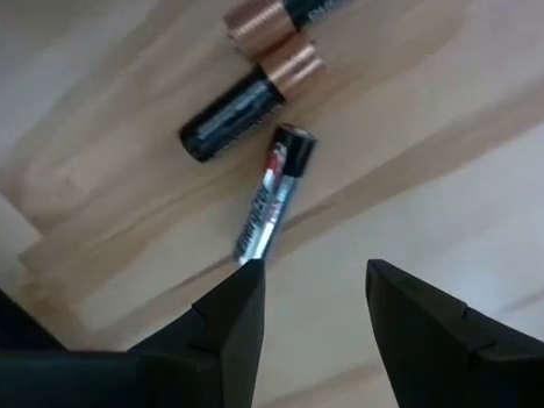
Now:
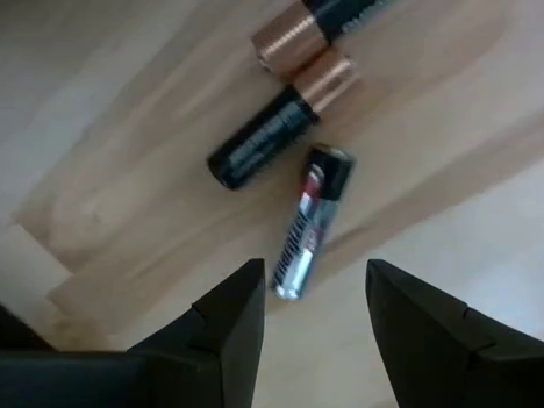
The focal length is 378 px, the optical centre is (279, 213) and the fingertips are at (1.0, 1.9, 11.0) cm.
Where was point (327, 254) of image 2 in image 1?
[289, 228]
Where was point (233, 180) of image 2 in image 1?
[202, 153]
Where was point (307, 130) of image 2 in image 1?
[273, 109]
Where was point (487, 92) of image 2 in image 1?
[443, 83]
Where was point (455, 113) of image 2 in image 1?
[412, 101]
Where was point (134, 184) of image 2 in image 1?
[107, 151]
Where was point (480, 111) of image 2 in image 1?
[436, 100]
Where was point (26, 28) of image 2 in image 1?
out of view
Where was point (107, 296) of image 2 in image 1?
[77, 260]
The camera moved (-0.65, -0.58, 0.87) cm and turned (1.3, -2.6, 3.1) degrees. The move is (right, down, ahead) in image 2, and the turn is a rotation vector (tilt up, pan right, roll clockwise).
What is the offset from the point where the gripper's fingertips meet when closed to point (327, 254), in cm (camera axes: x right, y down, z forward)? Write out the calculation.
Same point in image 1: (289, 228)
Lens distortion: small
Without the rotation = (289, 228) rotated by (-1.3, 2.6, -3.1) degrees = (307, 236)
Parallax in x = 307 − 327 = -20 px
Pixels from centre = 307 − 279 = 28 px
Depth = (focal length × move right − pixels from centre × move ahead) ÷ parallax = (378 × (-0.65) − 28 × 0.87) ÷ (-20) = (-245.7 − 24.36) ÷ (-20) = -270.06 ÷ (-20) = 13.5 cm
Right of the camera = (x − centre x) × depth ÷ focal length = (327 − 279) × 13.5 ÷ 378 = 1.7 cm
Down from the camera = (y − centre y) × depth ÷ focal length = (254 − 213) × 13.5 ÷ 378 = 1.5 cm
Offset = (right, down, depth) − fingertips = (1.7, 1.5, 13.5) − (1.0, 1.9, 11.0) = (0.7, -0.4, 2.5) cm
Between the fingers? no
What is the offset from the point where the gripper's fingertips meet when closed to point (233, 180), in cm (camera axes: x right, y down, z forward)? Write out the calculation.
Same point in image 1: (202, 153)
Lens distortion: small
Without the rotation = (202, 153) rotated by (-1.3, 2.6, -3.1) degrees = (217, 166)
Parallax in x = 217 − 233 = -16 px
Pixels from centre = 217 − 279 = -62 px
Depth = (focal length × move right − pixels from centre × move ahead) ÷ parallax = (378 × (-0.65) − (-62) × 0.87) ÷ (-16) = (-245.7 − (-53.94)) ÷ (-16) = -191.76 ÷ (-16) = 12.0 cm
Right of the camera = (x − centre x) × depth ÷ focal length = (233 − 279) × 12.0 ÷ 378 = -1.5 cm
Down from the camera = (y − centre y) × depth ÷ focal length = (180 − 213) × 12.0 ÷ 378 = -1.0 cm
Offset = (right, down, depth) − fingertips = (-1.5, -1.0, 12.0) − (1.0, 1.9, 11.0) = (-2.5, -2.9, 1.0) cm
Between the fingers? no
